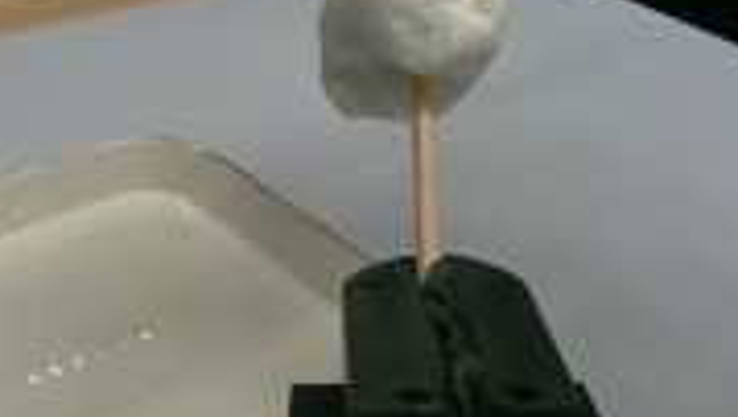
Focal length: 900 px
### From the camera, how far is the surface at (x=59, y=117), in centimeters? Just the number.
35.6

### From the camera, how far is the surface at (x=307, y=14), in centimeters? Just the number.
47.3

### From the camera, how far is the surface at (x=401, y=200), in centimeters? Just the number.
34.0

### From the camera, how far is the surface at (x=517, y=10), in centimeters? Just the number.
51.7

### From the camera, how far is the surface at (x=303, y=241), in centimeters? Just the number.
28.7

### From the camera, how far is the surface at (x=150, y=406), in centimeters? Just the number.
23.7

